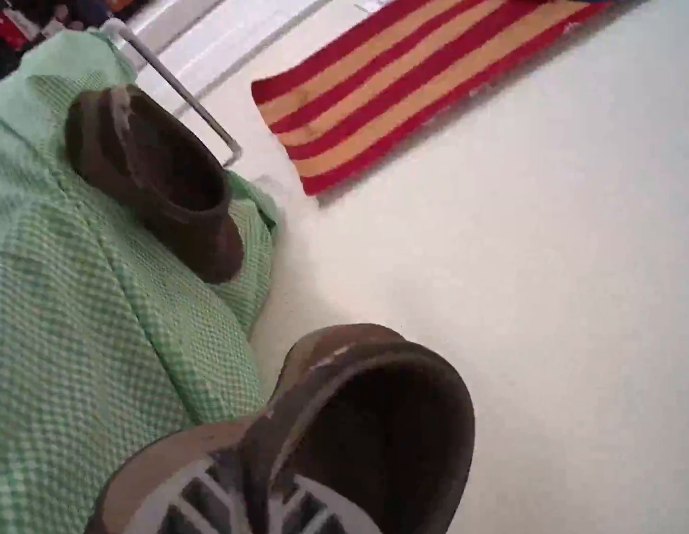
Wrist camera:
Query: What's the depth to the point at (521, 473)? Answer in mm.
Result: 389 mm
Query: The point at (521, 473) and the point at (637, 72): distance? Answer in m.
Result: 0.488 m
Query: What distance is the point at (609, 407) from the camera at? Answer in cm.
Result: 39.2 cm
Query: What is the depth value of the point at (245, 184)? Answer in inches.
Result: 26.9 in
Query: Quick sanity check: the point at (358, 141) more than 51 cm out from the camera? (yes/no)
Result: Yes
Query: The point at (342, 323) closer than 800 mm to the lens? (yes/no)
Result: Yes
